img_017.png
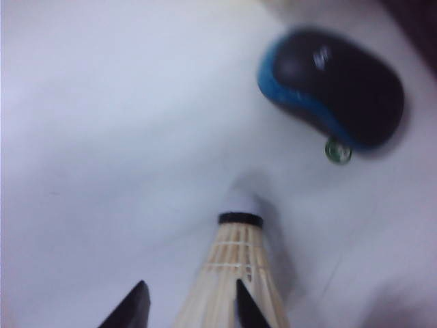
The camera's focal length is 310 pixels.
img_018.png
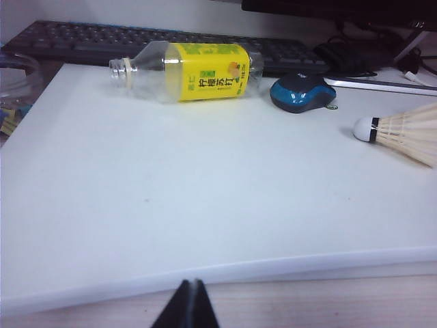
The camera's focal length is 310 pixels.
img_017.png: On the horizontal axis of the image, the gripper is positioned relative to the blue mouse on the left.
